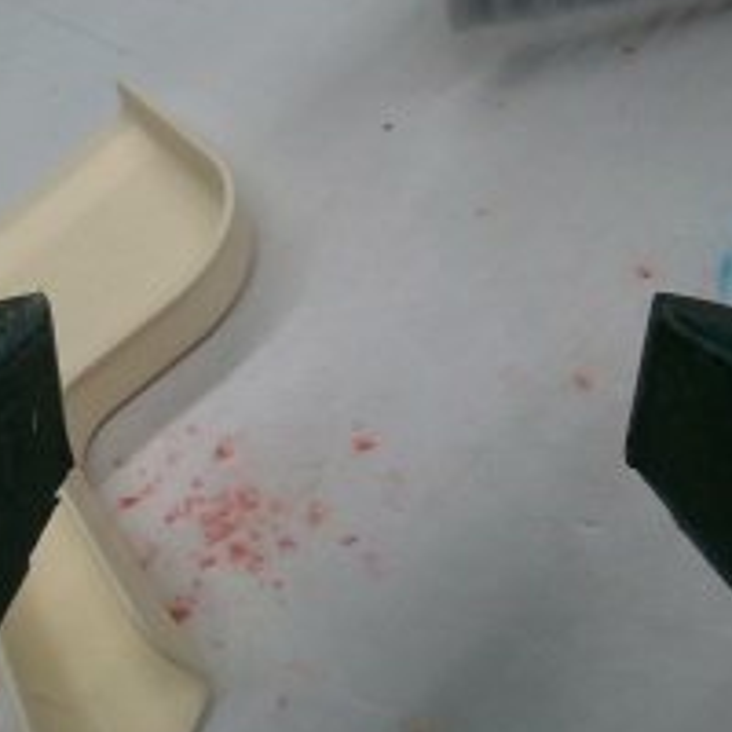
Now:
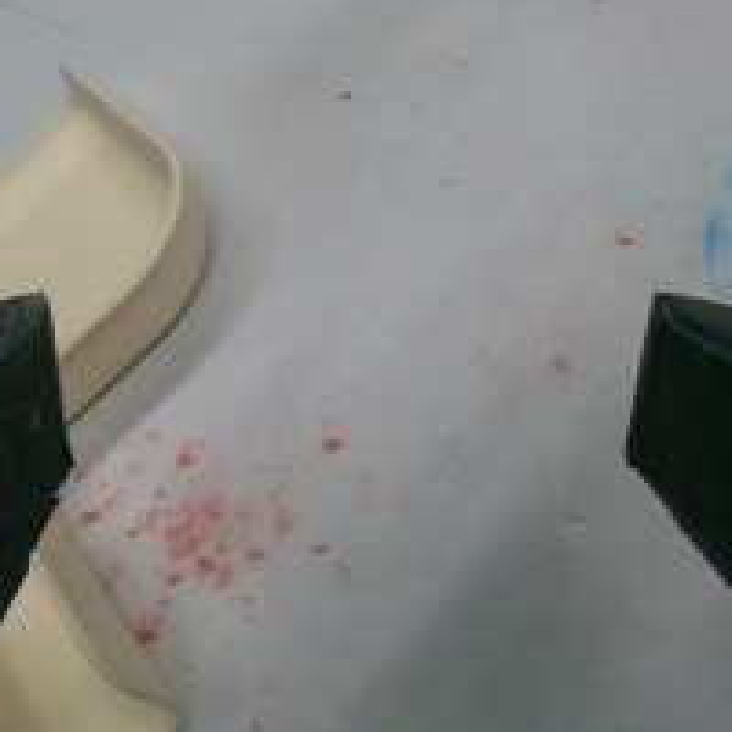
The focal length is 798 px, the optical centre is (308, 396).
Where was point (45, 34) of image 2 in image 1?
[99, 52]
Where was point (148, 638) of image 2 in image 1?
[181, 616]
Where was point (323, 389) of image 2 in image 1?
[357, 394]
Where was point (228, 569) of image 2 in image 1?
[260, 555]
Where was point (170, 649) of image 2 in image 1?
[202, 627]
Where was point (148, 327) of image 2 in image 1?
[193, 328]
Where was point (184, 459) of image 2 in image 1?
[221, 452]
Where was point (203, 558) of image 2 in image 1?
[236, 544]
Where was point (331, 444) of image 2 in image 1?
[362, 445]
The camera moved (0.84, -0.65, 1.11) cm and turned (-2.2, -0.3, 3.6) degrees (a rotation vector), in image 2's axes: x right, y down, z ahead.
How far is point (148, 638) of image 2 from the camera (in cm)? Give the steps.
In image 1: (181, 616)
Lens distortion: small
Without the rotation = (181, 616) rotated by (2.2, 0.3, -3.6) degrees = (199, 591)
Disparity in x = 199 - 148 = 51 px
Pixels from centre = 199 - 308 = -109 px
Depth = (focal length · move right - pixels from centre · move ahead) / disparity = (798 · 0.84 - (-109) · 1.11) / 51 = (670.32 - (-120.99)) / 51 = 791.31 / 51 = 15.5 cm
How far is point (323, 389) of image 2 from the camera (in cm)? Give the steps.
In image 1: (357, 394)
Lens distortion: small
Without the rotation = (357, 394) rotated by (2.2, 0.3, -3.6) degrees = (360, 360)
Disparity in x = 360 - 323 = 37 px
Pixels from centre = 360 - 308 = 52 px
Depth = (focal length · move right - pixels from centre · move ahead) / disparity = (798 · 0.84 - 52 · 1.11) / 37 = (670.32 - 57.72) / 37 = 612.6 / 37 = 16.6 cm
